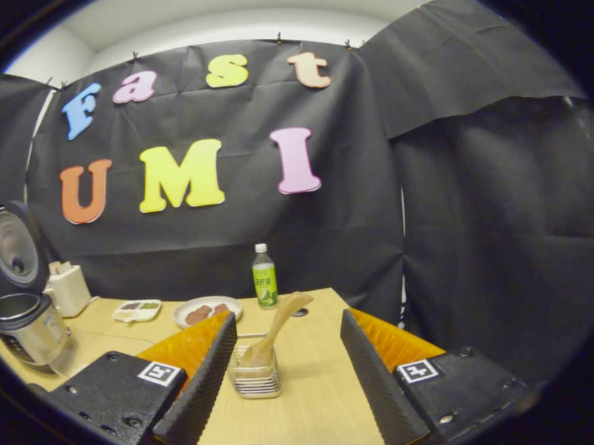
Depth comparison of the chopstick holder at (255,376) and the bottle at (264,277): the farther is the bottle.
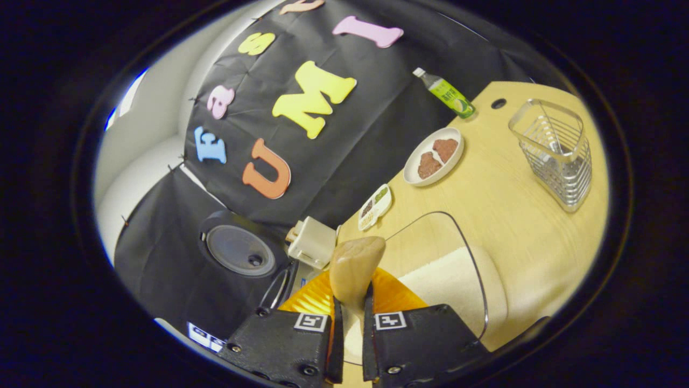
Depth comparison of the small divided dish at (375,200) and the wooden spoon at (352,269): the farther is the small divided dish.
